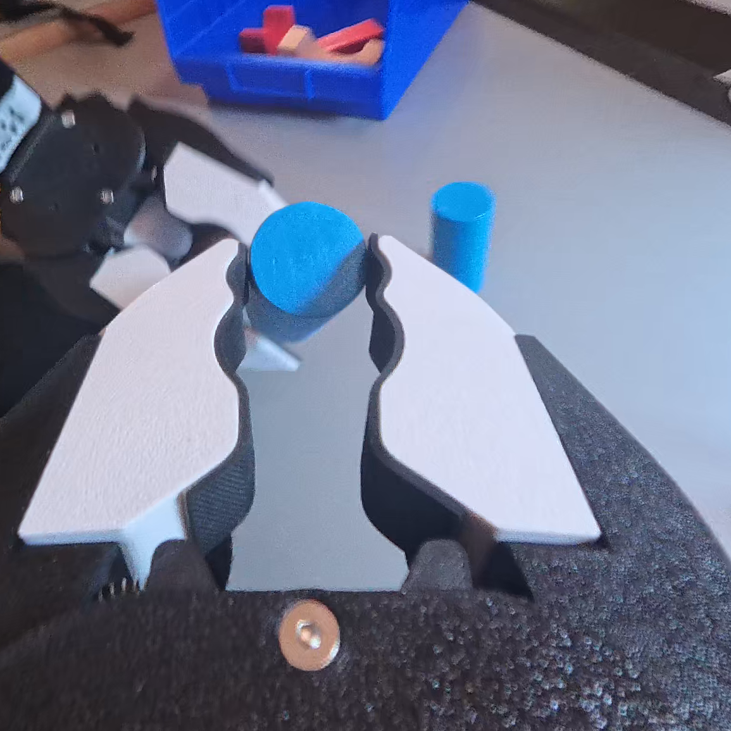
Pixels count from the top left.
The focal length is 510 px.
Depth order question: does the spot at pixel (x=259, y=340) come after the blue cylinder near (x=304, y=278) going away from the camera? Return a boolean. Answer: True
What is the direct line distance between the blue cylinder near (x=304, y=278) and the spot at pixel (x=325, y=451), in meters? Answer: 0.146 meters.
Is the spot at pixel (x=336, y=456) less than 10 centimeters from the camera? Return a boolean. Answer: False
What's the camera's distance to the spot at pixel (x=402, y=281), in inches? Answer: 4.3 inches.
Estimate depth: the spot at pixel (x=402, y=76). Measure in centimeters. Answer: 39.0 centimeters.
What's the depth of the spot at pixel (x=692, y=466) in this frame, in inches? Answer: 9.4 inches.
